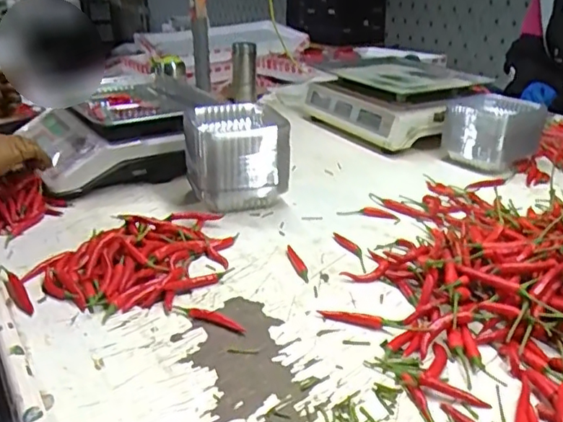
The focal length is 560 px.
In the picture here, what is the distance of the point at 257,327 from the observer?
0.577 meters

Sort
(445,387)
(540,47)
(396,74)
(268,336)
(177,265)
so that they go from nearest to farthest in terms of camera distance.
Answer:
(445,387)
(268,336)
(177,265)
(396,74)
(540,47)

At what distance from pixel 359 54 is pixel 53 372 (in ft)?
6.408

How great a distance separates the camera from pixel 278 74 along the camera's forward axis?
6.090 feet

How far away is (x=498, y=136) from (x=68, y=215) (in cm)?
71.9

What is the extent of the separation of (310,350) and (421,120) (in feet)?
2.229

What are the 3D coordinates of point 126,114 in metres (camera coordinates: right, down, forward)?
(-0.263, -0.165, 0.962)

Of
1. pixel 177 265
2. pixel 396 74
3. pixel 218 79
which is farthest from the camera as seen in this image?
pixel 218 79

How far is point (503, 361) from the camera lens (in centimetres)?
53.5

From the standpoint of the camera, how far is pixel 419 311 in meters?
0.594

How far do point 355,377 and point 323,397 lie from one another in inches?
1.53

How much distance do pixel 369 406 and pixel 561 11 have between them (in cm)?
143.1

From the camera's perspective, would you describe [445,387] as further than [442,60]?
No

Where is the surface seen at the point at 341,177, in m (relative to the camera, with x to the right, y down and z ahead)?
(0.106, -0.059, 1.001)

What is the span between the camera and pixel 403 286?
25.80 inches

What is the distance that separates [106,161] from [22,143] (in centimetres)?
12.2

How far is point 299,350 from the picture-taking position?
0.543 meters

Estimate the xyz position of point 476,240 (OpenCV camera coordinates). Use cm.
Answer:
(23.0, 3.5, 66.3)

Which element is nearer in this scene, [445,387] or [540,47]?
[445,387]

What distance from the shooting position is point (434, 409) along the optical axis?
479 millimetres

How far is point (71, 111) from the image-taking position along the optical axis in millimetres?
933

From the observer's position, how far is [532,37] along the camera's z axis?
156.5 centimetres

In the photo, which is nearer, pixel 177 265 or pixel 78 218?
pixel 177 265
